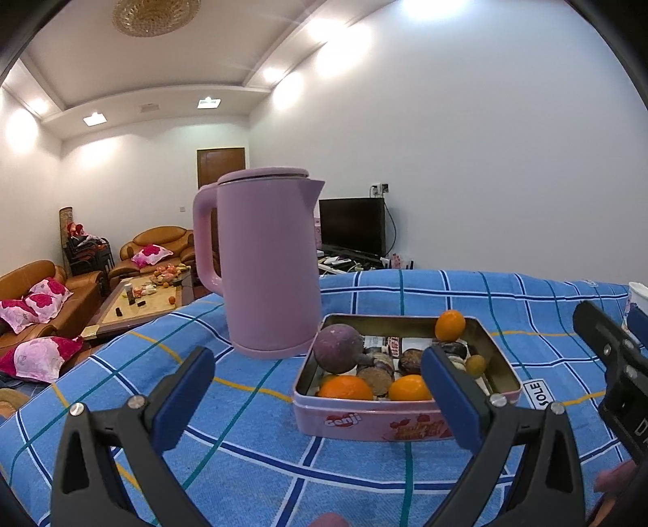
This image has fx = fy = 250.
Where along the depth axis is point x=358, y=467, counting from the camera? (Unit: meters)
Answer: Somewhere near 0.145 meters.
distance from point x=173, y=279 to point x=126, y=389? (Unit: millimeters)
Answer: They're about 1824 millimeters apart.
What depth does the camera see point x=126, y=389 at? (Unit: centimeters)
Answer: Approximately 18.8 centimeters.
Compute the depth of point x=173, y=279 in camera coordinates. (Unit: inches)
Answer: Approximately 68.9 inches.
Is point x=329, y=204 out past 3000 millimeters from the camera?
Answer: Nope.
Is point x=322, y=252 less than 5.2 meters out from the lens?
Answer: Yep.
